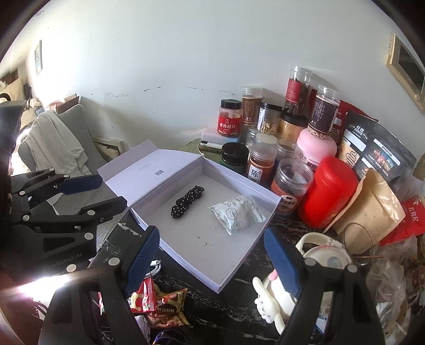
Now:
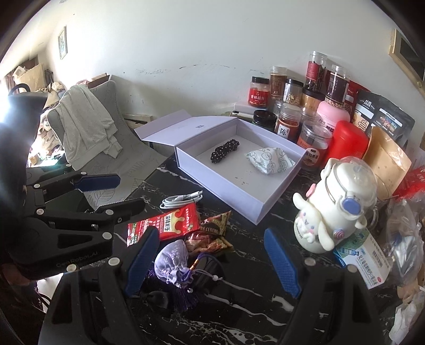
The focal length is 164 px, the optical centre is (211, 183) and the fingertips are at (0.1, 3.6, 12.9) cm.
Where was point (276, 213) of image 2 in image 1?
[241, 278]
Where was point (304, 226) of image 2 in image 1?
[262, 311]
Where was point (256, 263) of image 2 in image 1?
[217, 330]
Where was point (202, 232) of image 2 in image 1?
[159, 312]
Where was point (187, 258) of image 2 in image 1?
[149, 333]
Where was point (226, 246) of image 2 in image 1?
[183, 324]
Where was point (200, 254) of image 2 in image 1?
[158, 335]
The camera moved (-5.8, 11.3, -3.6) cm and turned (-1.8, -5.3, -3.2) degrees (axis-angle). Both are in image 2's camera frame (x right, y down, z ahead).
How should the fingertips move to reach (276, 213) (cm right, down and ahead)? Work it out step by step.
Same point in image 1: (241, 278)
Lens distortion: too large to triangulate
Depth by eye ≈ 30.1 cm
Right of the camera ≈ 12.9 cm
Down from the camera ≈ 6.0 cm
Offset = (right, down, depth) - fingertips = (12.9, 6.0, 30.1) - (0.1, 3.6, 12.9) = (12.8, 2.4, 17.2) cm
Between the fingers? no
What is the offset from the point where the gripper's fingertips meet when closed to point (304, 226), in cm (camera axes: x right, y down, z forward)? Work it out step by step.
Same point in image 1: (262, 311)
Lens distortion: too large to triangulate
Depth by eye ≈ 20.1 cm
Right of the camera ≈ 13.4 cm
Down from the camera ≈ 6.1 cm
Offset = (right, down, depth) - fingertips = (13.4, 6.1, 20.1) - (0.1, 3.6, 12.9) = (13.3, 2.5, 7.2) cm
Between the fingers? no
